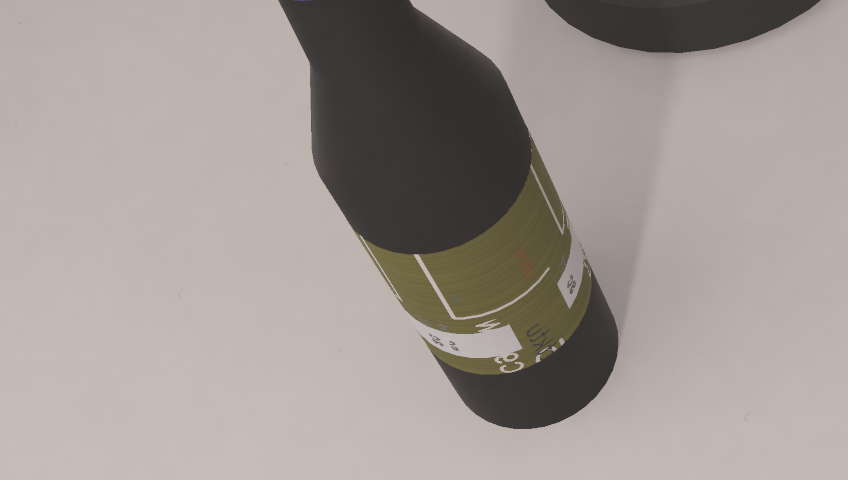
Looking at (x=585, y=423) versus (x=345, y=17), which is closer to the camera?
(x=345, y=17)

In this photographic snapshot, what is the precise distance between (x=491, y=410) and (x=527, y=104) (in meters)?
0.134

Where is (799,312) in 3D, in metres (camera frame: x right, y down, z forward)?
(0.125, 0.024, 0.629)

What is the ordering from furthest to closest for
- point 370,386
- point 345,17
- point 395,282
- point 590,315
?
point 370,386 > point 590,315 > point 395,282 > point 345,17

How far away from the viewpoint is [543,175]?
564 millimetres

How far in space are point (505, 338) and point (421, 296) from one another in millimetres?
34

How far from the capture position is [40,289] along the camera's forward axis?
73.6 centimetres

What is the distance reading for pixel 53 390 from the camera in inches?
27.87

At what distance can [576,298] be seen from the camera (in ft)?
1.964

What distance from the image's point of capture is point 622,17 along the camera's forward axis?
2.256ft

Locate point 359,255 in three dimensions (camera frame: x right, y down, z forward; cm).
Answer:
(-2.4, 0.6, 69.7)

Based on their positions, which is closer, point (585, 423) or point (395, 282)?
point (395, 282)

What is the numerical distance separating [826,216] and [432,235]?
0.173 metres

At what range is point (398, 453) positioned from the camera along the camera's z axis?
0.648m

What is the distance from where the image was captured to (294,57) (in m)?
0.759

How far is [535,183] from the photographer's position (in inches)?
21.84

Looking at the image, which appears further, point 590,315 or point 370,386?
point 370,386

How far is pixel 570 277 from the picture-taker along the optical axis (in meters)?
0.591

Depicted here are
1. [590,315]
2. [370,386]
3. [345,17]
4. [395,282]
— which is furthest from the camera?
[370,386]

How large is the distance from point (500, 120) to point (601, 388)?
14.1 centimetres

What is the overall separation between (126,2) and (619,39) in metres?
0.226

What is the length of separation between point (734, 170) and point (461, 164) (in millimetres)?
176

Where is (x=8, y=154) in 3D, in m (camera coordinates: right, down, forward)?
(-0.171, -0.035, 0.779)
